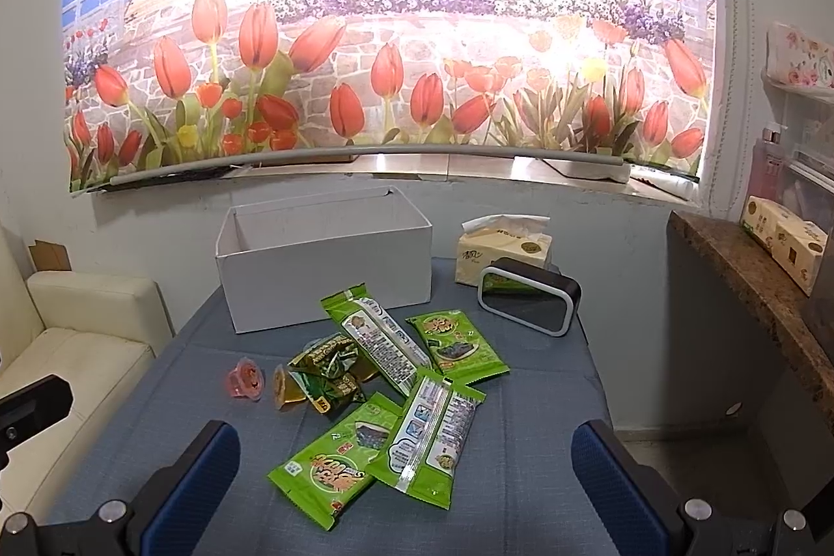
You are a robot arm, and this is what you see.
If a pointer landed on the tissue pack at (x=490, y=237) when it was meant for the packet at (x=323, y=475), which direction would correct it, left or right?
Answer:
left
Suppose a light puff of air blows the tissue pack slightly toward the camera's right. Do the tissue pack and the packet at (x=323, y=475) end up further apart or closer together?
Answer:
further apart
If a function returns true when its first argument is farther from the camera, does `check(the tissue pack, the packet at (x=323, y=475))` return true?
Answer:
yes
